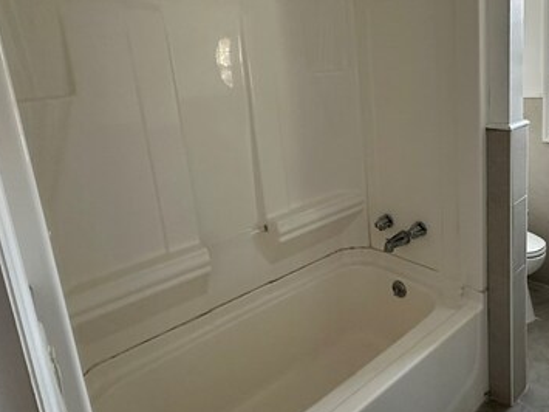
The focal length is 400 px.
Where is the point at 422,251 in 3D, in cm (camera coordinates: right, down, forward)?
(67, 19, 172)

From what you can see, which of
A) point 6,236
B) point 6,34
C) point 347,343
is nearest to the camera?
point 6,236

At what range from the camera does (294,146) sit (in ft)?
5.68

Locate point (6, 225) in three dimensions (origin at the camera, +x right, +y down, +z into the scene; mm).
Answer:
(-260, 12, 453)

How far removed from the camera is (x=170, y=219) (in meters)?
1.54

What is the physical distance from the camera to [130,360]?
5.13 feet

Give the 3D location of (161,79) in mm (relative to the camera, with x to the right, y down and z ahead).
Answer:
(-379, -451, 1407)

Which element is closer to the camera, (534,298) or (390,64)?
(390,64)

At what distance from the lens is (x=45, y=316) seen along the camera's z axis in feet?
2.04

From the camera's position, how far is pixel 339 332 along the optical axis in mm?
2001

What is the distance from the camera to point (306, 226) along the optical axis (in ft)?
5.90

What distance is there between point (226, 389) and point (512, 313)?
3.85ft

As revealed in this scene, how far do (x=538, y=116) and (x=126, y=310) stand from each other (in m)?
2.23

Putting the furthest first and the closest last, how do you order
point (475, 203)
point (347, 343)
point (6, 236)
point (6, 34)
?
point (347, 343)
point (475, 203)
point (6, 34)
point (6, 236)

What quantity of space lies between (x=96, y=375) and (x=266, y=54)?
50.1 inches

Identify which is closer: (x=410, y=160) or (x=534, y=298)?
(x=410, y=160)

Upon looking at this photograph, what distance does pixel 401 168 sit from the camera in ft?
5.61

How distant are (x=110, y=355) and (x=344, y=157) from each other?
1183mm

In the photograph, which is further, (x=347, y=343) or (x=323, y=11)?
(x=347, y=343)

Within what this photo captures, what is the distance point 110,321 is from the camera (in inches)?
59.8

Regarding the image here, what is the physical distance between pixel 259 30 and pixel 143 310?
113cm

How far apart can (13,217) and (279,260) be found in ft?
4.46

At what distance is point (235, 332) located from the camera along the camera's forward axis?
1738mm
